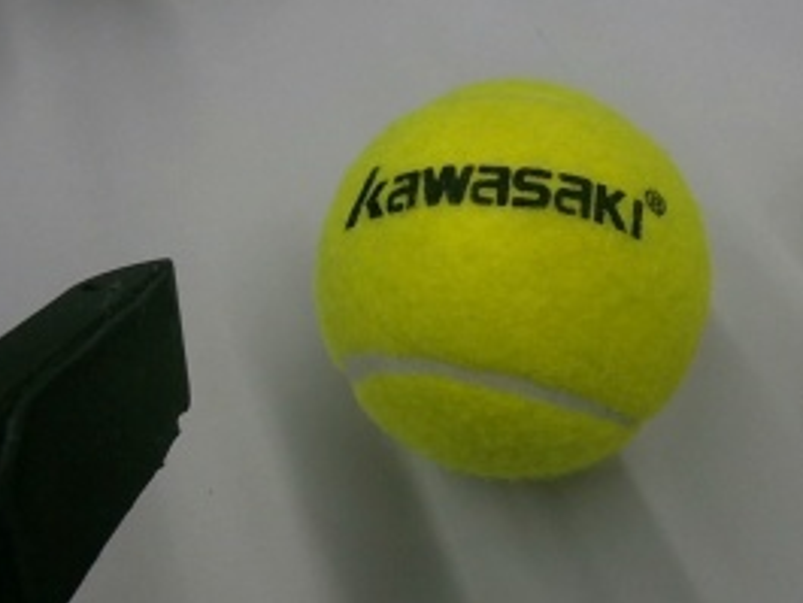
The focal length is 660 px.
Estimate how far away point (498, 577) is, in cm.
12.4
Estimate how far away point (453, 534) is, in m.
0.128
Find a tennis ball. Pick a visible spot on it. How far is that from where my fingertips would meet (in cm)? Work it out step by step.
Where the fingertips would meet: at (499, 280), depth ≈ 11.2 cm
Tennis ball: at (513, 280), depth ≈ 8.5 cm
Forward = object depth − fingertip depth = 8.5 − 11.2 = -2.7 cm
Right of the fingertips ≈ 0.0 cm
Down from the fingertips ≈ -0.2 cm
Distance = √(forward² + right² + down²) = √((-2.7)² + 0.0² + (-0.2)²) = 2.7 cm
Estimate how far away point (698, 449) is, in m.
0.135
